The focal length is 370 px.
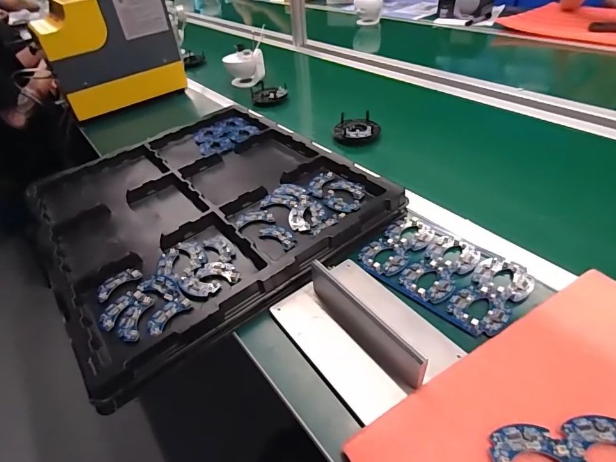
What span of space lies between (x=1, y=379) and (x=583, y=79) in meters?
2.256

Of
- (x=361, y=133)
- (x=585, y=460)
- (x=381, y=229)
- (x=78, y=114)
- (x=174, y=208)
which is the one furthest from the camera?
(x=78, y=114)

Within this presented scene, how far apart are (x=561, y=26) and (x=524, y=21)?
0.117 m

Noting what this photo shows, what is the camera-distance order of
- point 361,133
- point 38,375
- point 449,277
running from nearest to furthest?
point 449,277
point 361,133
point 38,375

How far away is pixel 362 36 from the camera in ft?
5.352

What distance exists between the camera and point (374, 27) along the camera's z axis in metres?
1.596

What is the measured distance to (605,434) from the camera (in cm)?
34.6

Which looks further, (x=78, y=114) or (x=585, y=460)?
(x=78, y=114)

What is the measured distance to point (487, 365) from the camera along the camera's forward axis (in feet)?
1.322

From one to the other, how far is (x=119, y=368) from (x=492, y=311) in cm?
43.5

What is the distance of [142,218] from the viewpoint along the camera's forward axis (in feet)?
2.082

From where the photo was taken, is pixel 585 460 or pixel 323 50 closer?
pixel 585 460

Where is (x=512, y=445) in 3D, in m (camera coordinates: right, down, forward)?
(0.182, 0.192, 0.344)

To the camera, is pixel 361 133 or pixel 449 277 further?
pixel 361 133

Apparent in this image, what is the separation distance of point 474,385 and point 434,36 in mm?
1502

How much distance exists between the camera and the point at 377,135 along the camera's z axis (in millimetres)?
815

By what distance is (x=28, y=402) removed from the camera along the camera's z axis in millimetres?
1114

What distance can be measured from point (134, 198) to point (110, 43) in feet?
1.832

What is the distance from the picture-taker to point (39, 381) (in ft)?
3.747

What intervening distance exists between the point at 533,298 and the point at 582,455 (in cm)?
18.0

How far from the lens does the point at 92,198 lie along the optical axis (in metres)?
0.733

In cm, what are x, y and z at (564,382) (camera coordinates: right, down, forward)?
(25.5, 15.2, 38.7)

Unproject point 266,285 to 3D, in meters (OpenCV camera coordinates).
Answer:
(-0.055, 0.071, 0.480)
